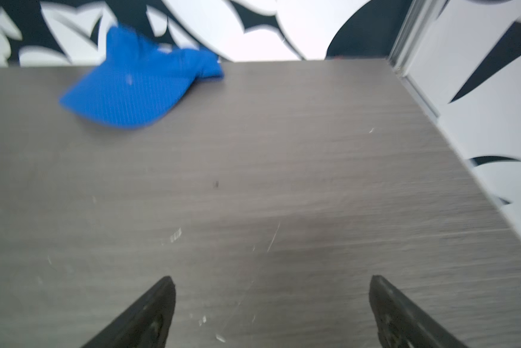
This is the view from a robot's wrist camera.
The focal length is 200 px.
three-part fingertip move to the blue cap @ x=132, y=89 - Left by 18.6 cm / up by 5.8 cm / forward by 22.6 cm.
